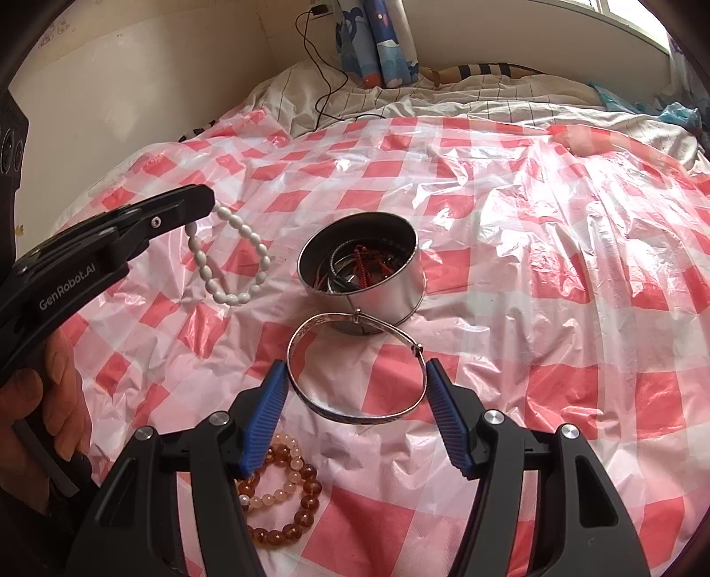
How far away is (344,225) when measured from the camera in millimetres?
245

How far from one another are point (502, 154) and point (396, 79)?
0.55 metres

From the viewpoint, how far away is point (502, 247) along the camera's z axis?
215 millimetres

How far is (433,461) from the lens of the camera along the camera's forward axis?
0.423 feet

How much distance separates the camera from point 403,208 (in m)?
0.30

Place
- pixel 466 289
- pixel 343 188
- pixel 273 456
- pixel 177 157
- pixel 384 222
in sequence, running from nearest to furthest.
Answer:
pixel 273 456, pixel 466 289, pixel 384 222, pixel 343 188, pixel 177 157

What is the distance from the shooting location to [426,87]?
646 mm

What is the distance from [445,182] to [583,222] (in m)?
0.19

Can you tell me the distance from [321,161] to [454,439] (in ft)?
1.61

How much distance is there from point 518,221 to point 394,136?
337 millimetres

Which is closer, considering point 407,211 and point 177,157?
point 407,211

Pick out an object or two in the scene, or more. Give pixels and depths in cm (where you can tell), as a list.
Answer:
- silver bangle (355,368)
- amber bead bracelet (284,497)
- round metal tin (377,288): 18.1 cm

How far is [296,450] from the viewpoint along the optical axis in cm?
15.2

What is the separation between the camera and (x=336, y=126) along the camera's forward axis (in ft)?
1.90

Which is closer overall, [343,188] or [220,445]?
[220,445]

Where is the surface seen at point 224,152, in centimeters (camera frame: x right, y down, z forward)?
(-28.0, -30.7, 46.9)

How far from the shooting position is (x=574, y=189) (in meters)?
0.25

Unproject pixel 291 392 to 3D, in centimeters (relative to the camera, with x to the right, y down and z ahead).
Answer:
(-4.8, 7.0, 19.1)
